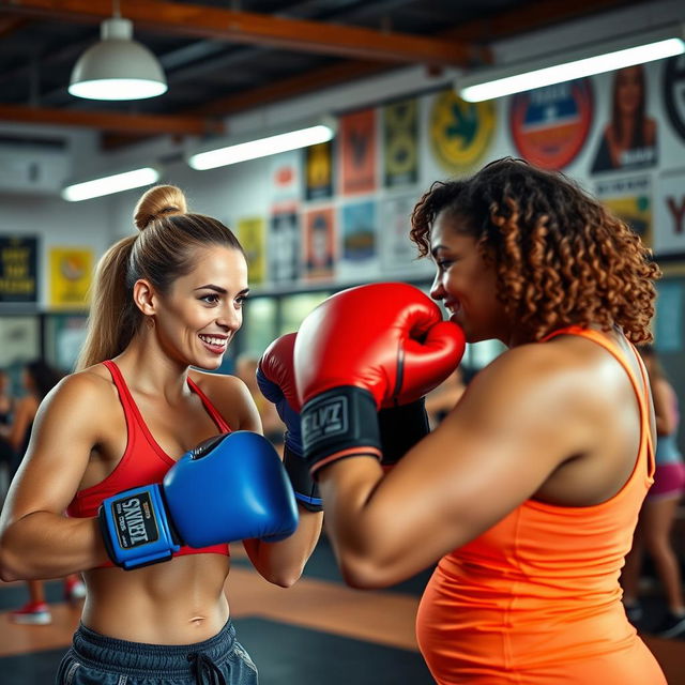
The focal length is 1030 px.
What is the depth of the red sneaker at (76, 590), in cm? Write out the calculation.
Edge pixels: (74, 575), (74, 602)
Actual size across the view ≈ 14.1 cm
Apparent size = 602 − 575 = 27 px
Depth = focal length × actual size / apparent size = 1030 × 14.1 / 27 = 537.9 cm
